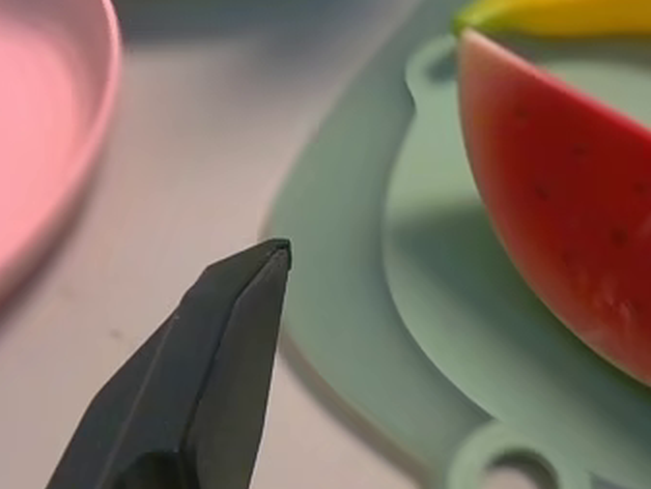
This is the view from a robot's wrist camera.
- Find the distance between point column 607, row 87 and point column 327, row 165. Answer in cm.
- 9.6 centimetres
- Estimate how far from the lens point column 4, row 2 is. Answer in cm.
- 29.6 centimetres
- How big is the depth gap between point column 607, row 87 and point column 563, row 387 (cm)?
- 5.6 centimetres
- how far point column 4, row 2 from point column 55, row 306
Answer in cm.
- 12.7 centimetres
- How far does point column 327, row 165 lie from the point of view of this shot (cm)?
- 24.5 centimetres
- What depth would a depth sensor at the camera report for point column 55, row 306 (cm)?
- 23.6 centimetres
- Length of the straight line joining point column 128, row 227 and point column 514, row 412 (cm)?
- 13.2 centimetres
